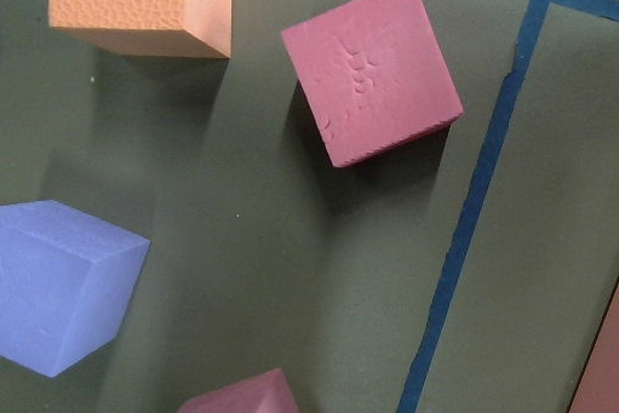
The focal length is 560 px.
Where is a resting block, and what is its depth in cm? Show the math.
Location: (374, 78)
Edges: (346, 4), (401, 143)
Size in pixels = sqrt((401 - 346)^2 + (143 - 4)^2) = 149 px
True size: about 5.9 cm
Depth = focal length * true size / size in pixels = 560 * 5.9 / 149 = 22.2 cm
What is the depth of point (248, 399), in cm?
27.0
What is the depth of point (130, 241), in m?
0.278
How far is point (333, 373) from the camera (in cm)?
29.6
